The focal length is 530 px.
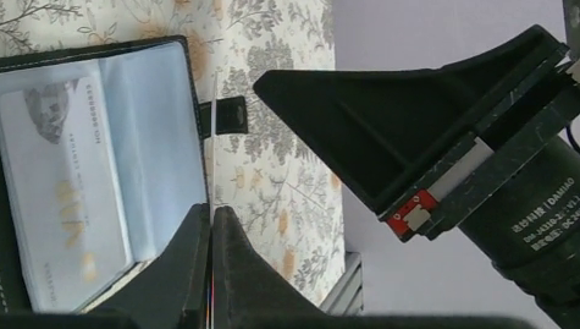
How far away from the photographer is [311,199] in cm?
52.1

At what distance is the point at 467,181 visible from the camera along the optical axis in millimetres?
211

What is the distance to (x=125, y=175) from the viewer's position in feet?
0.74

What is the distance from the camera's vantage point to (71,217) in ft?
0.64

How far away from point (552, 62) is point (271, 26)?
9.73 inches

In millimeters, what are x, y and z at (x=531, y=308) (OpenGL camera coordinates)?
(275, -166, -648)

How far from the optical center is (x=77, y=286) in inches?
7.85

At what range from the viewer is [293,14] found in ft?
1.56

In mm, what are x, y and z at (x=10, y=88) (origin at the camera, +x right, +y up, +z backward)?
(-94, 26, -166)

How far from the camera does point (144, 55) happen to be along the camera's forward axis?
24.0cm

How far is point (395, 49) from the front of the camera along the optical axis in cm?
64.3

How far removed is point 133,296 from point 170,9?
0.755ft

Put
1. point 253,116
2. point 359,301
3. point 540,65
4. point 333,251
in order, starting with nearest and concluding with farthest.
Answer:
point 540,65 → point 253,116 → point 333,251 → point 359,301

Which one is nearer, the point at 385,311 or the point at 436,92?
the point at 436,92

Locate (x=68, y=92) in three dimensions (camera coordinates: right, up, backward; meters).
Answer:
(-0.086, 0.028, -0.193)

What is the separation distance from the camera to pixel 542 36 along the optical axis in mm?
219

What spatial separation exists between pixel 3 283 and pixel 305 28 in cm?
39.9

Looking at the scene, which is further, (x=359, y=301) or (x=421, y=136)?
(x=359, y=301)

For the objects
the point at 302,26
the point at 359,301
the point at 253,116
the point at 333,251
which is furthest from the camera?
the point at 359,301

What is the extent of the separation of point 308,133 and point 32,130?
0.390ft

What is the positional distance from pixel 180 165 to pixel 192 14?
0.10m

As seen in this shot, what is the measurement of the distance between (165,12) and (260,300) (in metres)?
0.23

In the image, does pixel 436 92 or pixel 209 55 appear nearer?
pixel 436 92
